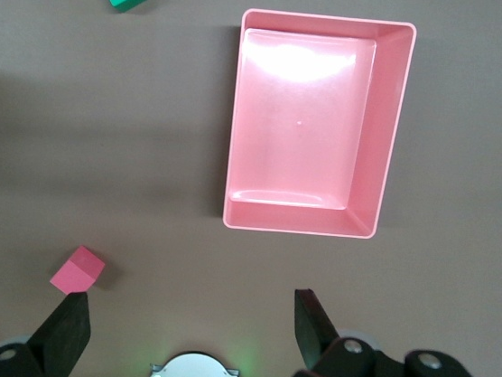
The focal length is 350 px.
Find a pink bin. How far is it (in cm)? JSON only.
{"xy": [320, 89], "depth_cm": 58.8}
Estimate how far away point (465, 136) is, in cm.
60.5
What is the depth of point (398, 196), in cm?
63.4
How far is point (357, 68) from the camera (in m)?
0.578
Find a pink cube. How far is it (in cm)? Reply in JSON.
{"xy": [81, 270], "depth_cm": 61.8}
